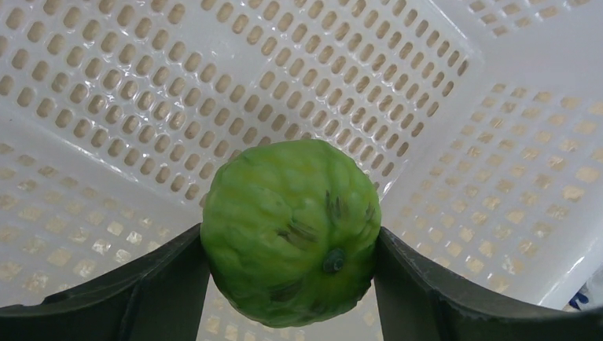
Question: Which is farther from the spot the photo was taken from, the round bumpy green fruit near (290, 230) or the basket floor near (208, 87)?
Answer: The basket floor sits farther back.

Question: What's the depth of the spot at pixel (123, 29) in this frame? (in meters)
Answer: Around 0.173 meters.

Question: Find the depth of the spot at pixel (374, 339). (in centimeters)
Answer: It's 18.4 centimeters away.

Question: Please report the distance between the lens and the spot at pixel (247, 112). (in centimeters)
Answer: That's 19.4 centimeters.

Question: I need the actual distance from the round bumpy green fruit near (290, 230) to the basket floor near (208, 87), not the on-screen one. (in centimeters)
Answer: I'd say 11.5 centimeters.

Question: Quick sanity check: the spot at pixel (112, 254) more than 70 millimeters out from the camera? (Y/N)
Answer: Y

